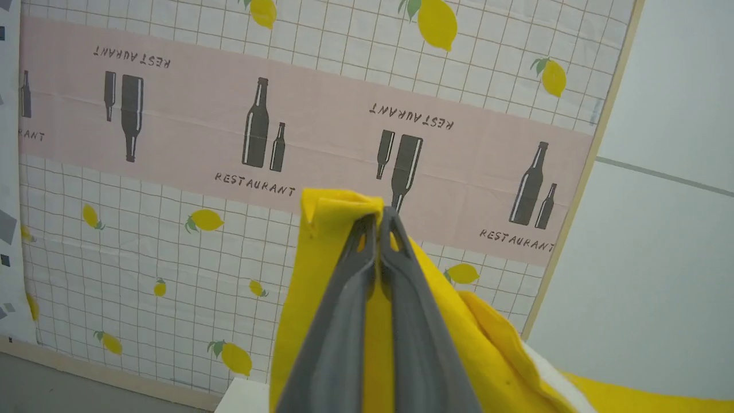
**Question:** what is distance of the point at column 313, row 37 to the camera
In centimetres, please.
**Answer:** 53.4

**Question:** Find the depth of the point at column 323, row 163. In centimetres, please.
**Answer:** 58.2

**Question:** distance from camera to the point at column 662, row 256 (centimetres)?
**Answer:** 81.1

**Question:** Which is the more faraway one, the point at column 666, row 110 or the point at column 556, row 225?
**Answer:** point at column 666, row 110

